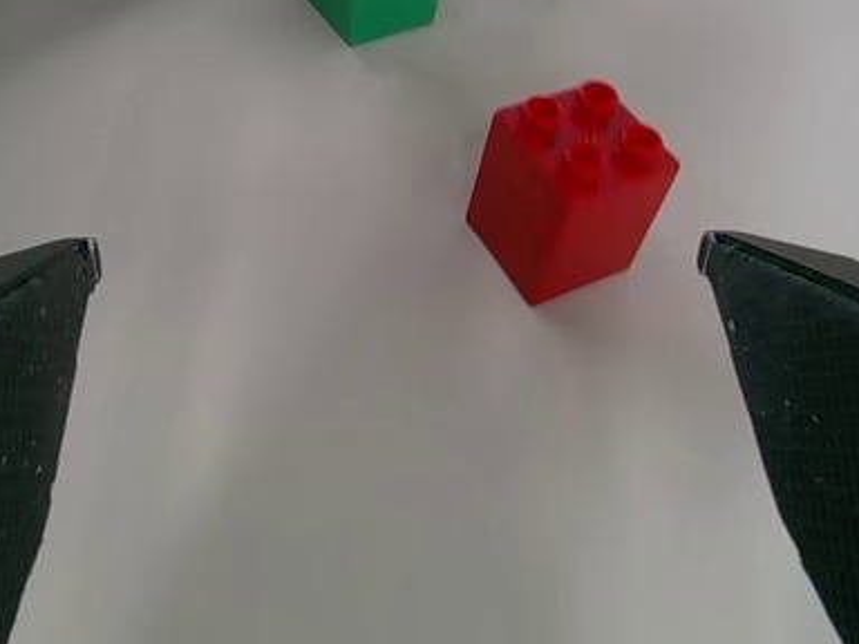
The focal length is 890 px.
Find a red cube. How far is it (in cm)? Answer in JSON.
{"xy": [578, 175], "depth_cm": 18.5}
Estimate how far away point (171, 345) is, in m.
0.199
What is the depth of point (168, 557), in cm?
16.9
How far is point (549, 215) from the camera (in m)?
0.192
